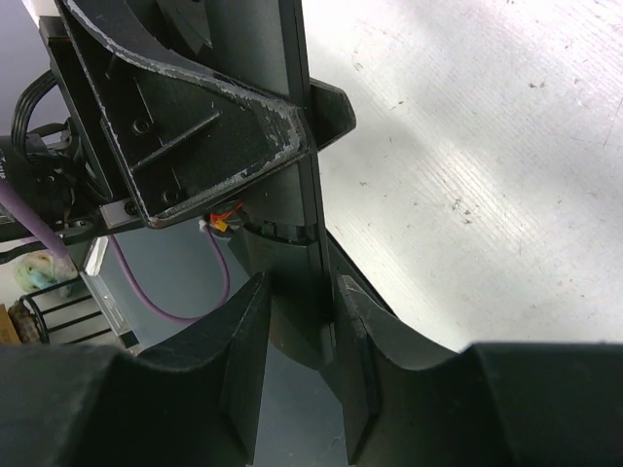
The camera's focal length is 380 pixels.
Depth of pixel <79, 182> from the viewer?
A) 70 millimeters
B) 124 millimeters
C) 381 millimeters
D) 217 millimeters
D) 217 millimeters
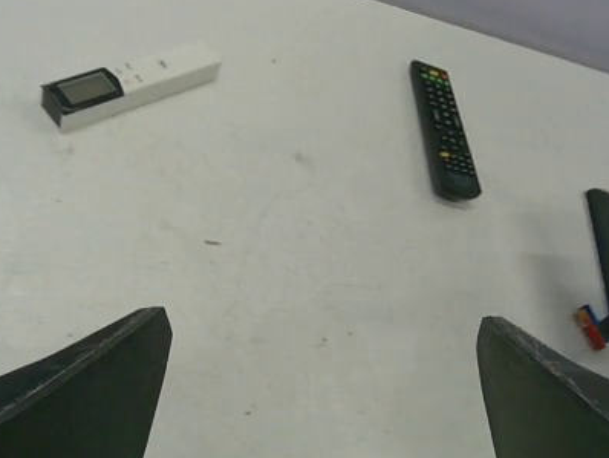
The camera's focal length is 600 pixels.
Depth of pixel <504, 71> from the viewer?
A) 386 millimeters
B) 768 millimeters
B) 768 millimeters
